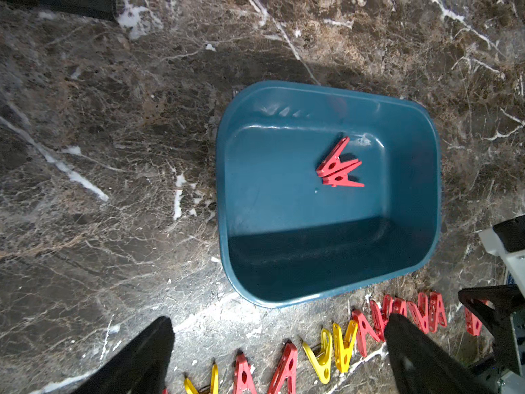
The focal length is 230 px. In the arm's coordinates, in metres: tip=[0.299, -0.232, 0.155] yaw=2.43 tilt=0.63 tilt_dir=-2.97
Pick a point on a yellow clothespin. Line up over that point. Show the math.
Yellow clothespin: pixel (321, 363)
Going straight down, the gripper lands at: (233, 272)
Offset right in the picture ~ 0.117 m
Offset up in the picture ~ -0.129 m
Picture right, in the arm's axes = (cos(yaw), sin(yaw)) = (cos(2.43), sin(2.43)) = (-0.757, 0.653)
Picture up, in the arm's axes = (-sin(yaw), cos(yaw)) = (-0.653, -0.757)
Move = offset right * picture right + offset up * picture up = 0.117 * (-0.757, 0.653) + (-0.129) * (-0.653, -0.757) = (-0.004, 0.174) m
Goal = tip + move = (0.299, -0.232) + (-0.004, 0.174) = (0.295, -0.058) m
Length of the move = sqrt((-0.004)**2 + 0.174**2) = 0.174 m
Lined up to begin with (within 0.02 m)? 0.174 >= 0.02, so no
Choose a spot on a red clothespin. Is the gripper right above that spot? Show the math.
Red clothespin: pixel (285, 372)
Going straight down, the gripper lands at: (233, 272)
Offset right in the picture ~ 0.070 m
Offset up in the picture ~ -0.126 m
Picture right, in the arm's axes = (cos(yaw), sin(yaw)) = (cos(2.43), sin(2.43)) = (-0.757, 0.653)
Picture up, in the arm's axes = (-sin(yaw), cos(yaw)) = (-0.653, -0.757)
Move = offset right * picture right + offset up * picture up = 0.070 * (-0.757, 0.653) + (-0.126) * (-0.653, -0.757) = (0.029, 0.141) m
Goal = tip + move = (0.299, -0.232) + (0.029, 0.141) = (0.328, -0.091) m
Length of the move = sqrt(0.029**2 + 0.141**2) = 0.144 m
Lined up (within 0.02 m)? 0.144 >= 0.02, so no
